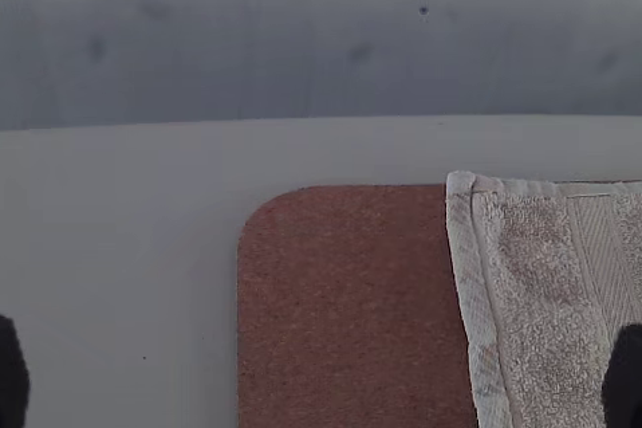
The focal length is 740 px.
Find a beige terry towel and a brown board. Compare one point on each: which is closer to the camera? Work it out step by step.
Beige terry towel: pixel (562, 263), depth ≈ 32.3 cm
Brown board: pixel (357, 391), depth ≈ 28.5 cm
Depths: 28.5 < 32.3
Closer to the camera: brown board
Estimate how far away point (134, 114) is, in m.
0.754
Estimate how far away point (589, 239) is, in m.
0.332
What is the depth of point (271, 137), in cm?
36.9
